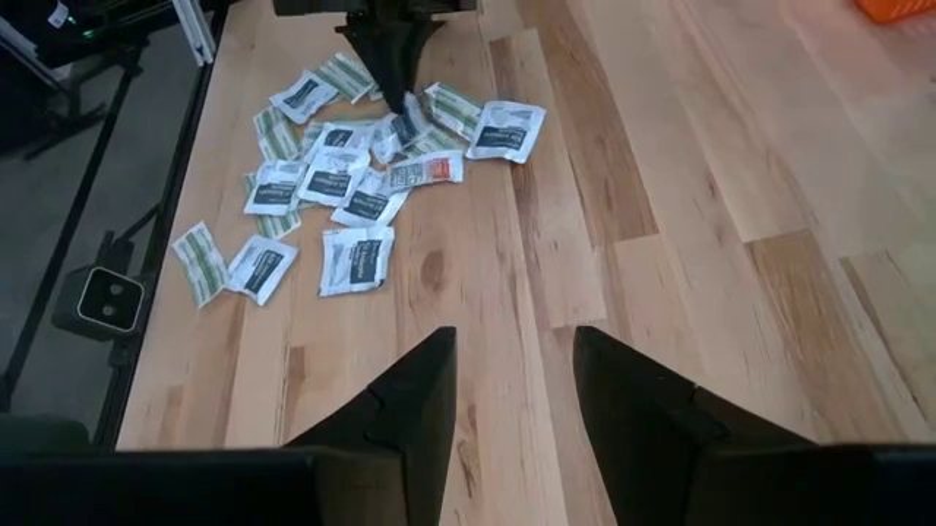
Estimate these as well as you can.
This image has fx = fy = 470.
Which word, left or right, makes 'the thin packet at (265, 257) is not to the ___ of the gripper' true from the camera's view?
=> right
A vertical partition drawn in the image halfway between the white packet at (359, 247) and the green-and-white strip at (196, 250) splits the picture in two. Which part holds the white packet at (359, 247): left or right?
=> right
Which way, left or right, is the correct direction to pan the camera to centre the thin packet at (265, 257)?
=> left
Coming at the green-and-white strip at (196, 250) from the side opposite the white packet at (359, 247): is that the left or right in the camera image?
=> left
